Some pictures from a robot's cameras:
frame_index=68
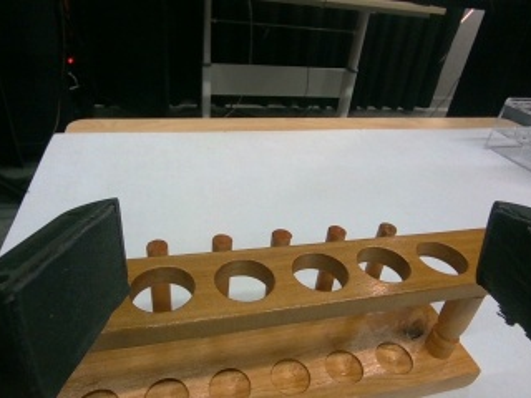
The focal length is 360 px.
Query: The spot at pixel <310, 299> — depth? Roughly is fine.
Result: 133 millimetres
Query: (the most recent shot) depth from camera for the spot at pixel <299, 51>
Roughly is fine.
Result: 2082 millimetres
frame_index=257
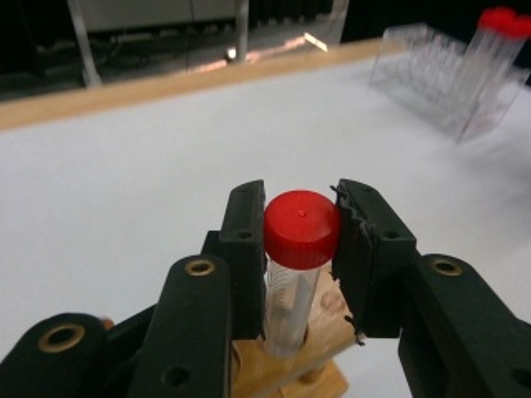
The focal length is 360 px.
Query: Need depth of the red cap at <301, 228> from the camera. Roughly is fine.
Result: 87 millimetres
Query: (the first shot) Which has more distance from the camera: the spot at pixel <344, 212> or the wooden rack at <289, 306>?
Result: the spot at pixel <344, 212>
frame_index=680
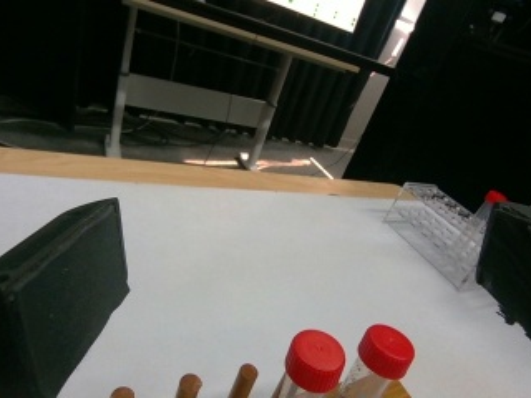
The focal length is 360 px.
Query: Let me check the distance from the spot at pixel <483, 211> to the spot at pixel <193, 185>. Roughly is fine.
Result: 383 millimetres
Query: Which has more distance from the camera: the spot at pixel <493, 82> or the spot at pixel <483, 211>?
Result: the spot at pixel <493, 82>
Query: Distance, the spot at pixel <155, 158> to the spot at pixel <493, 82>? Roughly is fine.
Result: 1472 millimetres
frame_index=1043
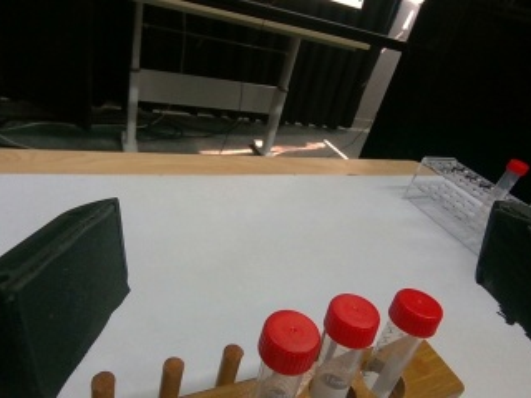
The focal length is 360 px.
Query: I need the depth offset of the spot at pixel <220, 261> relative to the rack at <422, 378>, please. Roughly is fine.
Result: 162 millimetres
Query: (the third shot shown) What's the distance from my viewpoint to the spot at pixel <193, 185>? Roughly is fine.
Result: 513 millimetres
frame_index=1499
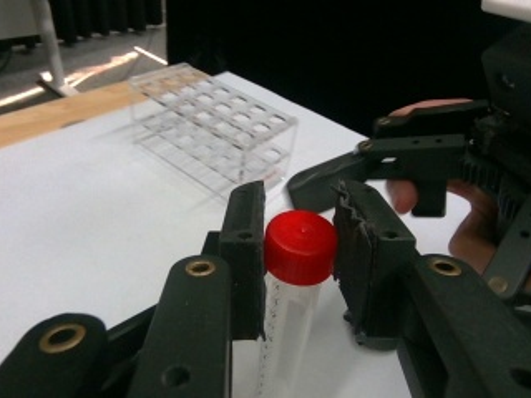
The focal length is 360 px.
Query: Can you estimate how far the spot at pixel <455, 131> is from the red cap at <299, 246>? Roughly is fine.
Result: 134 millimetres
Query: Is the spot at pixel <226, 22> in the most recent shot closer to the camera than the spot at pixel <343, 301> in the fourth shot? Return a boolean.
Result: false
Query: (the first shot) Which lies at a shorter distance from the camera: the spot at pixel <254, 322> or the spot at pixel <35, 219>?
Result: the spot at pixel <254, 322>
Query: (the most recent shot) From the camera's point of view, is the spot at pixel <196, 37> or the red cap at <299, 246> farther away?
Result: the spot at pixel <196, 37>
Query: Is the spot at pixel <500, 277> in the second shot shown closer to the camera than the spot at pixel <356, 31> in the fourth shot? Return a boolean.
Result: true
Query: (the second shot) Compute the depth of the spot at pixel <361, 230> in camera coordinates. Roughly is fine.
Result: 80 millimetres
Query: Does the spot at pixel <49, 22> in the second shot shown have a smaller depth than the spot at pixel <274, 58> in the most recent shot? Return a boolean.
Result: false
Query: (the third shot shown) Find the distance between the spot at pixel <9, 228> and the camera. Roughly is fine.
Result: 308 millimetres
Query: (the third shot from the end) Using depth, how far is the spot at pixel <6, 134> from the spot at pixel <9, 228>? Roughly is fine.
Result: 1596 millimetres
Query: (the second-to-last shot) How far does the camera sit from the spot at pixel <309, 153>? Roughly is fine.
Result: 2280 millimetres
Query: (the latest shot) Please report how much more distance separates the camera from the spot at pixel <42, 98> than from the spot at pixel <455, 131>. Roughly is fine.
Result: 1397 millimetres
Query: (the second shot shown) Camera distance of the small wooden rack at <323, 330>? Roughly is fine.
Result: 146 millimetres
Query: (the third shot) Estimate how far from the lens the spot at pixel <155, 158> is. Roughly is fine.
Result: 1819 millimetres
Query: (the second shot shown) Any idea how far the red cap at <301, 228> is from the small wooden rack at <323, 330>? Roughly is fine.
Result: 76 millimetres
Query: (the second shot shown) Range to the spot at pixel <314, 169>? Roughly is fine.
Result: 358 millimetres
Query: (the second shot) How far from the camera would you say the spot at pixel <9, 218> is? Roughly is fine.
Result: 282 millimetres
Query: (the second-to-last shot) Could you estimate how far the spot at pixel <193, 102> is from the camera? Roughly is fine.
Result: 1815 millimetres
